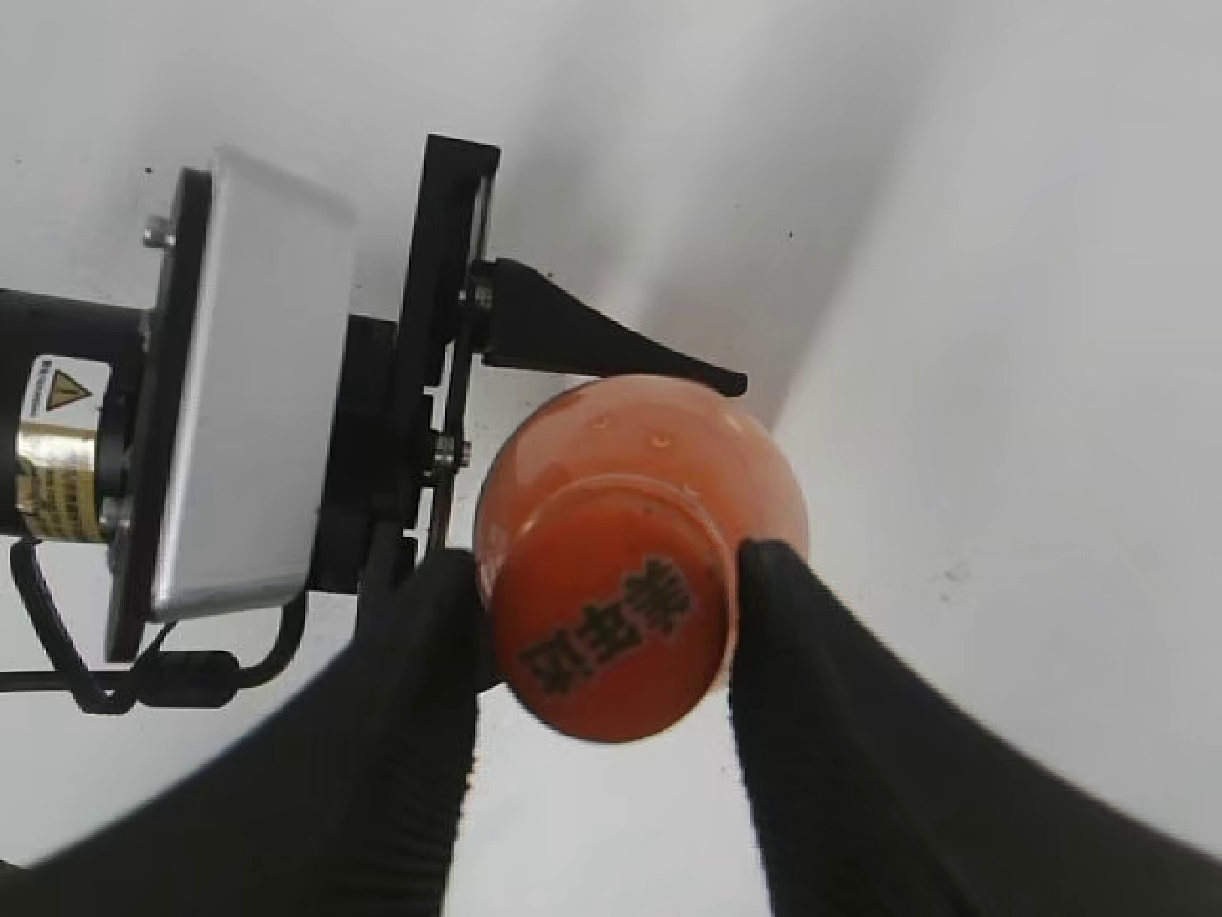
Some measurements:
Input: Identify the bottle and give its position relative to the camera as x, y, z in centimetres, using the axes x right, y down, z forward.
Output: [0.1, 0.9, 11.5]
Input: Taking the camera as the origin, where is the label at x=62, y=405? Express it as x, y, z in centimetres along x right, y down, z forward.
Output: [-12.0, -0.4, 20.5]
